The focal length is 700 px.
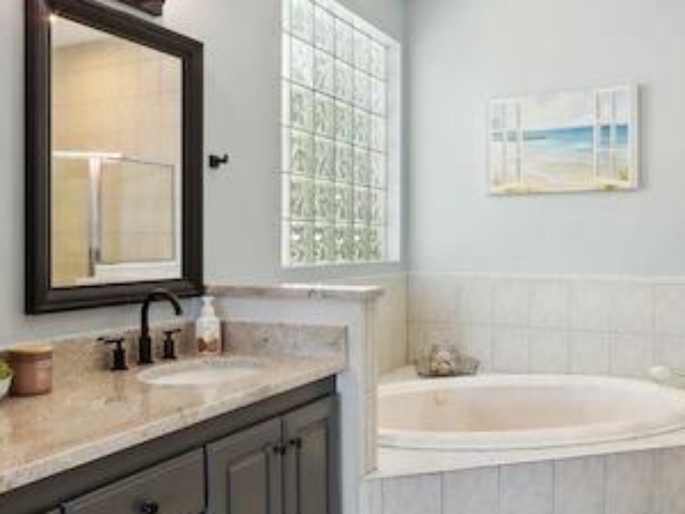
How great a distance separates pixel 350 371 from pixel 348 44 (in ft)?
6.44

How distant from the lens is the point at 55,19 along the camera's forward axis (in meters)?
1.85

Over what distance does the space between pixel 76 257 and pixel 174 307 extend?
1.26 feet

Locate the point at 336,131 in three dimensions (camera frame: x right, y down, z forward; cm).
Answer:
(-3, -61, 338)

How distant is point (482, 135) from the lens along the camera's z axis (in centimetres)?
374

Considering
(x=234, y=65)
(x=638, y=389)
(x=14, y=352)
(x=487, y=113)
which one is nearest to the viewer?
(x=14, y=352)

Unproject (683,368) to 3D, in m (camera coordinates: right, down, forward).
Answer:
(1.59, 0.52, 3.25)

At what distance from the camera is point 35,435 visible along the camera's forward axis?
1291mm

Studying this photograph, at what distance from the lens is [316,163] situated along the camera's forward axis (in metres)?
3.19

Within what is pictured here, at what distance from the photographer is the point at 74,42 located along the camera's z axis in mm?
1907

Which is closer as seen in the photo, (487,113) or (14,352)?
(14,352)

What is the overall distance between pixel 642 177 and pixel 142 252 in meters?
2.47

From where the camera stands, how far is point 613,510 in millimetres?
2437

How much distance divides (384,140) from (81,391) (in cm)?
255

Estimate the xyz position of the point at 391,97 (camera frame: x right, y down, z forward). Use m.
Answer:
(0.27, -0.89, 3.89)

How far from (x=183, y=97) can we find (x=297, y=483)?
126 cm

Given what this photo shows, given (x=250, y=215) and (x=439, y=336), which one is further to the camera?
(x=439, y=336)

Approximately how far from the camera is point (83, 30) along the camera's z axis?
1.93m

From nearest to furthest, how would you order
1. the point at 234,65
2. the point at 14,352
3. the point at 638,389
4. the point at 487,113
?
the point at 14,352 < the point at 234,65 < the point at 638,389 < the point at 487,113

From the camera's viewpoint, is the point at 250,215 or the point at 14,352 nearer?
the point at 14,352

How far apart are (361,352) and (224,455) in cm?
61

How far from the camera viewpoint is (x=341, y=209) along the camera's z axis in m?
3.42

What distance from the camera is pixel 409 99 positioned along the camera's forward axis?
3.94m
